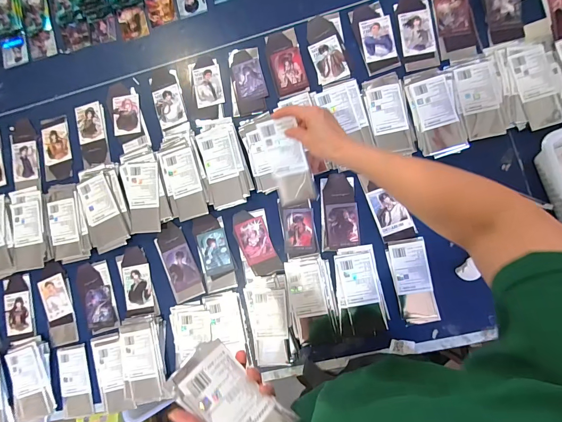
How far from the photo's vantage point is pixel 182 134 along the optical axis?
0.728 meters

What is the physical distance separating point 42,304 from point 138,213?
335 millimetres

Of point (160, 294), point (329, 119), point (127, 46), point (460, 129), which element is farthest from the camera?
point (127, 46)

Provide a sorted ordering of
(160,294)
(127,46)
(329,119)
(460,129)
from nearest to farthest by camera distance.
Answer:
(329,119) < (460,129) < (160,294) < (127,46)

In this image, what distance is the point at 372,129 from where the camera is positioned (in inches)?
25.98

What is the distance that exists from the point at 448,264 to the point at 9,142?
109.8 cm

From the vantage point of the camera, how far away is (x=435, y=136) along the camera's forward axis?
642 mm

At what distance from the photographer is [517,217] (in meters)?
0.310

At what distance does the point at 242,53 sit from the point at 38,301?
2.529 ft

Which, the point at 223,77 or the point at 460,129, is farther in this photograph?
the point at 223,77

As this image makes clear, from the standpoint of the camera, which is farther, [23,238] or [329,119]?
[23,238]

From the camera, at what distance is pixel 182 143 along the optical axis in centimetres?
70.9

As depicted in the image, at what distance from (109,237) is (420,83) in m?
0.760

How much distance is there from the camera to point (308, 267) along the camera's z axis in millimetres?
658

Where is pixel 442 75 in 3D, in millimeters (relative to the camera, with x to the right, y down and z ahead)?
(329, -275, 640)

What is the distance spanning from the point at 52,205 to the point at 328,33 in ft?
2.480

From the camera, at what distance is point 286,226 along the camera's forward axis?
687 mm

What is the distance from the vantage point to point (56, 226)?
73.4 centimetres

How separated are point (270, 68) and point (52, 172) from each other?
59.9cm

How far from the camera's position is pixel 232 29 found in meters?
0.778

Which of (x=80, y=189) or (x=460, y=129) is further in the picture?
(x=80, y=189)

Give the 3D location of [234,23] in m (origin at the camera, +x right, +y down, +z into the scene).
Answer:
(-0.115, -0.463, 0.777)

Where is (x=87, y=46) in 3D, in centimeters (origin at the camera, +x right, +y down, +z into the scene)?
(-50.4, -42.8, 81.6)
